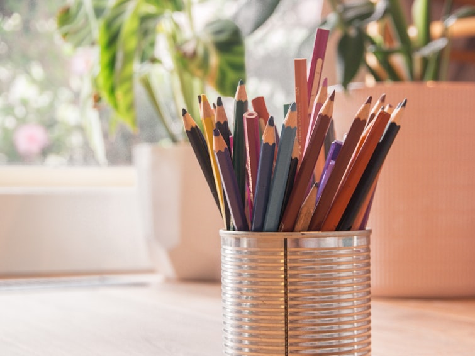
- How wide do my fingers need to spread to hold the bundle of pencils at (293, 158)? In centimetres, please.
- 10.8 cm.
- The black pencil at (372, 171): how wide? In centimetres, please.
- 0.7 cm.
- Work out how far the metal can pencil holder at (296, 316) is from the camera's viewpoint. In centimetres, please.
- 65.1 cm.
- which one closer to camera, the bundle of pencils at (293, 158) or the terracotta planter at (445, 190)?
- The bundle of pencils.
